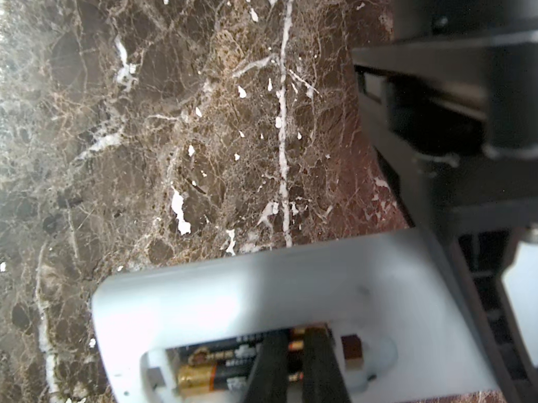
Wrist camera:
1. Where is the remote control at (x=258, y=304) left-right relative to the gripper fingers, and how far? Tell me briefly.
0.8 centimeters left or so.
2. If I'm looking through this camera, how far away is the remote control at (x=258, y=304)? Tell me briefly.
9.4 centimeters.
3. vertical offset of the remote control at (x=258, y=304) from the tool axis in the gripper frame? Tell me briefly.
Target offset 1.2 centimeters up.
